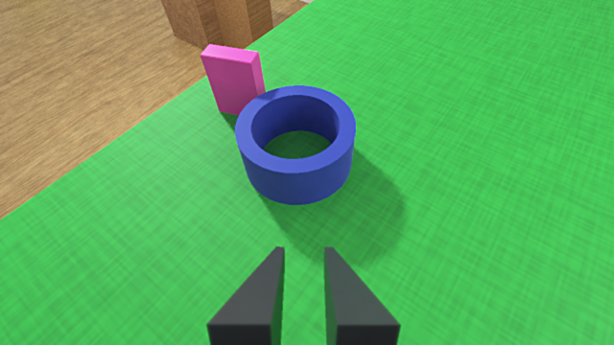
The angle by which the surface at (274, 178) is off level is 90 deg.
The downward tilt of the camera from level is 54 deg.
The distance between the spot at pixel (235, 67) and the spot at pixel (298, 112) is 3 inches.
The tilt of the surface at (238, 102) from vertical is 0 deg.
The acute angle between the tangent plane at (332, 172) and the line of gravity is 0 deg.
